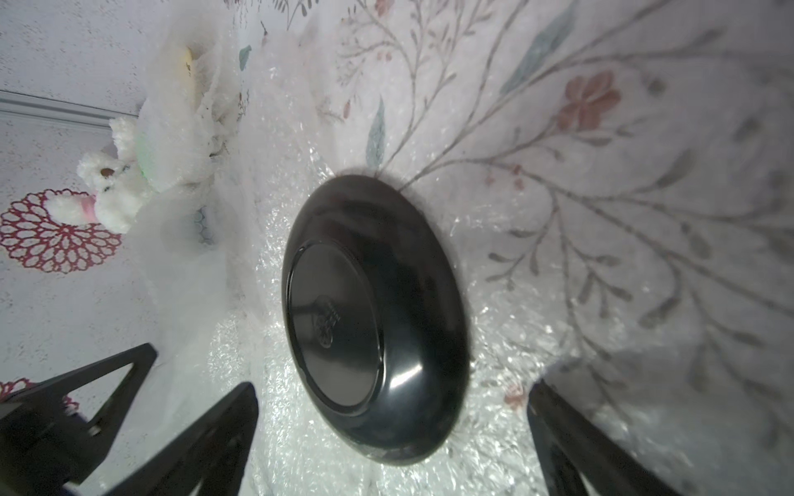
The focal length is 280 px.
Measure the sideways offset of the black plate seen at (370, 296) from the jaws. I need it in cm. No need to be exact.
Compared with the fingertips, the black plate sits off to the side by 1cm to the left.

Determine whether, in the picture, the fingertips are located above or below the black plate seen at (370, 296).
In the picture, the fingertips are below the black plate seen at (370, 296).

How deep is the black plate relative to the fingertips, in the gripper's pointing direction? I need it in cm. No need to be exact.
The fingertips would draw level with the black plate after a forward move of 4cm.

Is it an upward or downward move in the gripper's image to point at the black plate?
Aiming the end effector at the black plate requires, in the camera image, a move up.

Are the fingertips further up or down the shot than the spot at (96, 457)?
The fingertips are further up in the shot.

